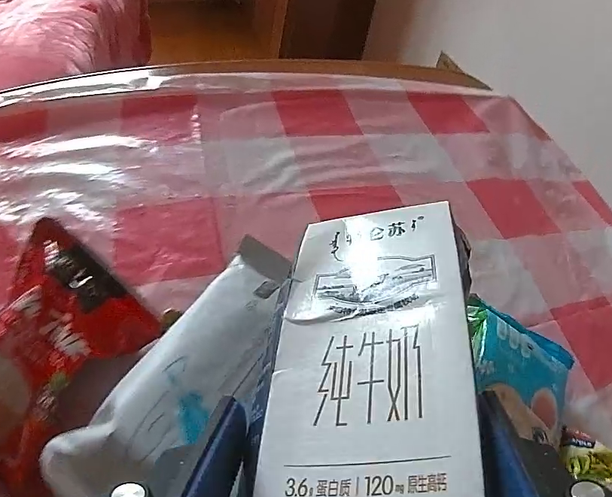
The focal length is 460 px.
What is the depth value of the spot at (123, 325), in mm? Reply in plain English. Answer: Along the camera's viewing axis, the spot at (123, 325) is 179 mm out.
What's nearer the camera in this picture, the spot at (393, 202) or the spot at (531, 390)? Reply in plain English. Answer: In the comparison between the spot at (393, 202) and the spot at (531, 390), the closer to the camera is the spot at (531, 390).
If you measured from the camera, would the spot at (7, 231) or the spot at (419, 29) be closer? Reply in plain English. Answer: Of the spot at (7, 231) and the spot at (419, 29), the lower depth value goes to the spot at (7, 231).
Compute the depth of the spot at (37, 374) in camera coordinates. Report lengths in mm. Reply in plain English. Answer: The depth at the spot at (37, 374) is 151 mm.
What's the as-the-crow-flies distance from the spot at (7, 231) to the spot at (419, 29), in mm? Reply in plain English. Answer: A straight line from the spot at (7, 231) to the spot at (419, 29) would be 1240 mm long.
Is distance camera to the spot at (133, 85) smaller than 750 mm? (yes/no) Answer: yes
